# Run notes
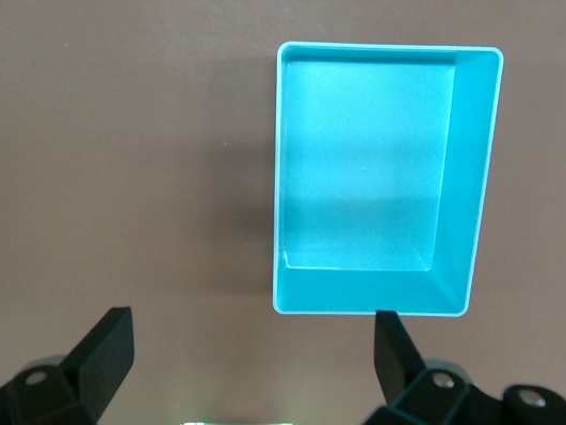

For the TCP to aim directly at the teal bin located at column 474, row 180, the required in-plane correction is 9.3 inches to the right and 0.4 inches up.
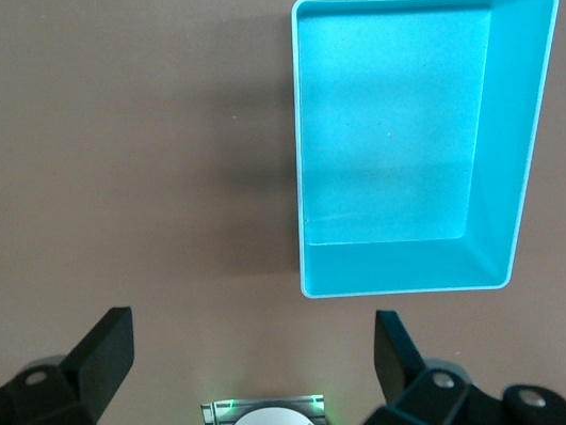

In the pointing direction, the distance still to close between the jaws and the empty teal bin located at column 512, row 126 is 11.2 inches.
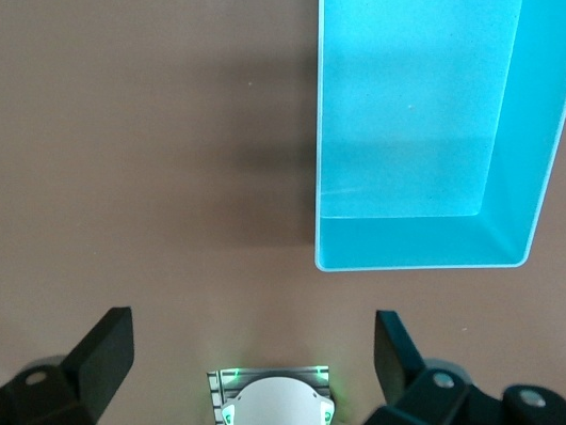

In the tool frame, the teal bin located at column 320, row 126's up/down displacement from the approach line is 2.9 inches up.
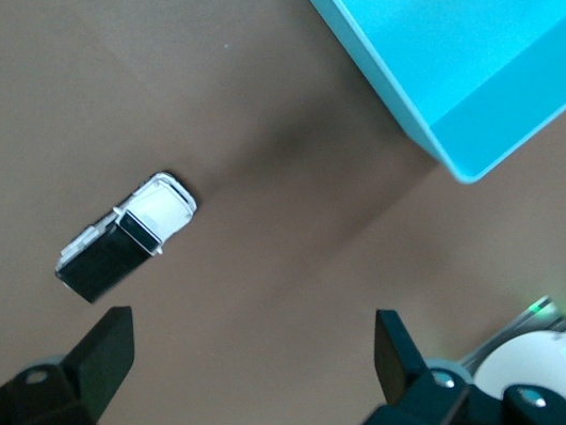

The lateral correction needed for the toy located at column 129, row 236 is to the left.
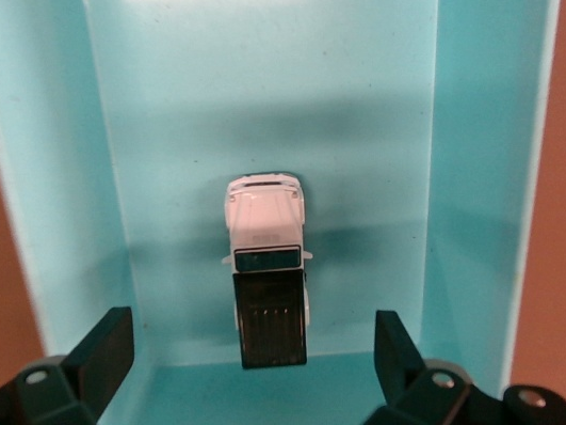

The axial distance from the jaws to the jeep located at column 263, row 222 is 3.7 inches.
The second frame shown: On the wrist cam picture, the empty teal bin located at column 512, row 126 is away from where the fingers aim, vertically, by 2.9 inches up.
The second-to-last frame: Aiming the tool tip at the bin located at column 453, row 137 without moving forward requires 6.4 inches to the right and 2.6 inches up.
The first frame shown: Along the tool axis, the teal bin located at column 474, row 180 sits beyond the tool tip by 12.5 inches.
